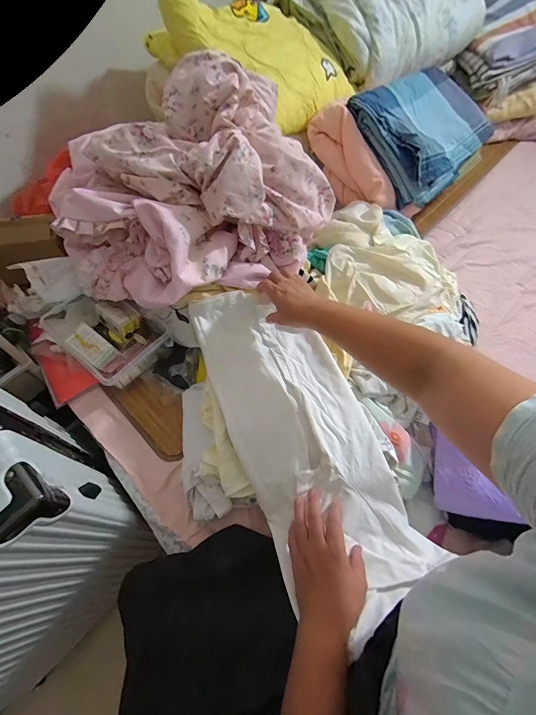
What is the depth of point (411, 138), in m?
0.745
